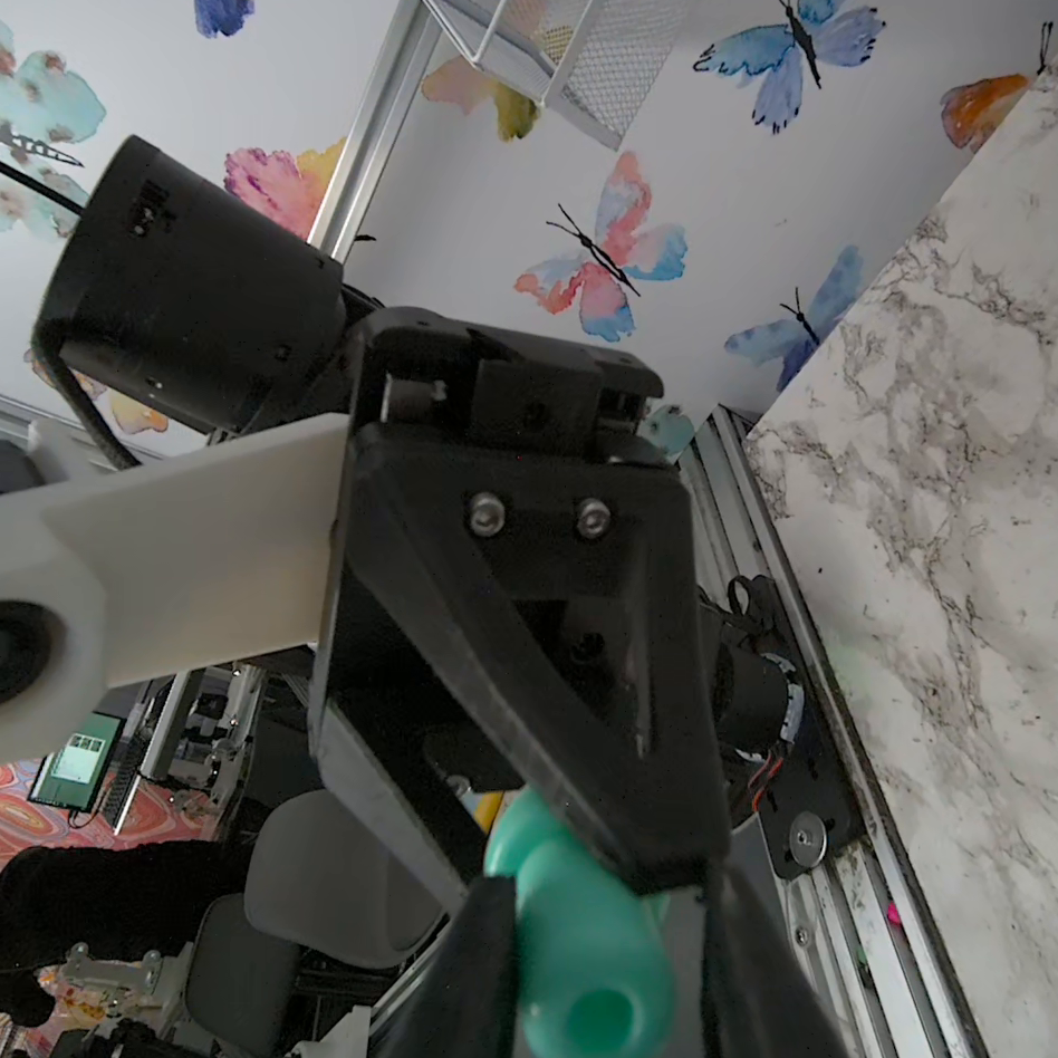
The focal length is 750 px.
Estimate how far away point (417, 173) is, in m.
0.589
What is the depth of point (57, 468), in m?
0.126
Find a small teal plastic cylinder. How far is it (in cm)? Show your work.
Position in the image: (596, 970)
Opposite edges: (518, 949), (661, 917)
Apparent span = √((661 - 518)² + (949 - 917)²) = 147 px
Real span ≈ 1.7 cm
Depth = focal length × real span / apparent span = 750 × 1.7 / 147 = 8.7 cm
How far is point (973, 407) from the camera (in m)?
0.479
